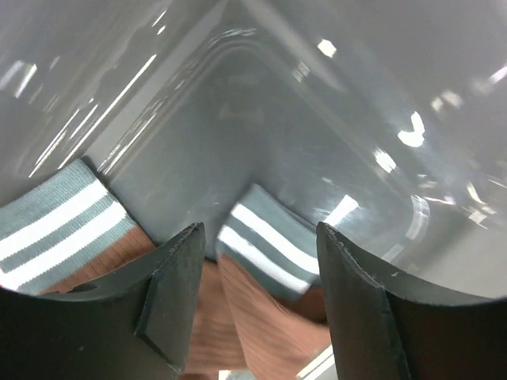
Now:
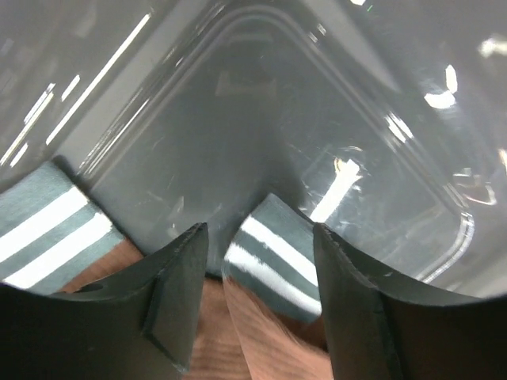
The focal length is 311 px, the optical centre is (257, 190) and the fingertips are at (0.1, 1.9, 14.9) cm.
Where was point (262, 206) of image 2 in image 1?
[249, 195]
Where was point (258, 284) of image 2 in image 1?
[247, 264]
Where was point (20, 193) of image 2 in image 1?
[54, 184]
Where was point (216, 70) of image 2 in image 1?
[211, 90]
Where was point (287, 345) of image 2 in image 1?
[273, 316]
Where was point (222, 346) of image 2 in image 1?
[218, 324]
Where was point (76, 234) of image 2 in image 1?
[96, 220]
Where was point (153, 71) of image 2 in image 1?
[161, 90]
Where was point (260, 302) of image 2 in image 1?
[249, 275]
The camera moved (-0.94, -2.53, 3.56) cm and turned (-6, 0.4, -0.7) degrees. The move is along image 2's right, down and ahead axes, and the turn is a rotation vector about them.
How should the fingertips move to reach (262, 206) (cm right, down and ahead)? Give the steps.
Match in image 1: (249, 195)
Lens distortion: small
Without the rotation = (249, 195) rotated by (6, -0.4, 0.7) degrees = (247, 162)
Parallax in y = 162 - 206 = -44 px
Pixels from centre = 162 - 190 = -28 px
Depth = (focal length * move down - pixels from centre * move ahead) / parallax = (311 * (-2.53) - (-28) * 3.56) / (-44) = (-786.83 - (-99.68)) / (-44) = -687.15 / (-44) = 15.6 cm
Right of the camera = (x - centre x) * depth / focal length = (262 - 257) * 15.6 / 311 = 0.3 cm
Down from the camera = (y - centre y) * depth / focal length = (206 - 190) * 15.6 / 311 = 0.8 cm
Offset = (right, down, depth) - fingertips = (0.3, 0.8, 15.6) - (0.1, 1.9, 14.9) = (0.2, -1.1, 0.7) cm
Would the fingertips close on that exact spot? maybe
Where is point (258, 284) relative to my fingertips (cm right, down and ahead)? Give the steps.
Match in image 1: (247, 264)
Lens distortion: small
Without the rotation = (247, 264) rotated by (6, -0.4, 0.7) degrees = (244, 230)
Parallax in y = 230 - 284 = -54 px
Pixels from centre = 230 - 190 = 40 px
Depth = (focal length * move down - pixels from centre * move ahead) / parallax = (311 * (-2.53) - 40 * 3.56) / (-54) = (-786.83 - 142.4) / (-54) = -929.23 / (-54) = 17.2 cm
Right of the camera = (x - centre x) * depth / focal length = (258 - 257) * 17.2 / 311 = 0.1 cm
Down from the camera = (y - centre y) * depth / focal length = (284 - 190) * 17.2 / 311 = 5.2 cm
Offset = (right, down, depth) - fingertips = (0.1, 5.2, 17.2) - (0.1, 1.9, 14.9) = (0.0, 3.3, 2.3) cm
Would the fingertips close on that exact spot? no
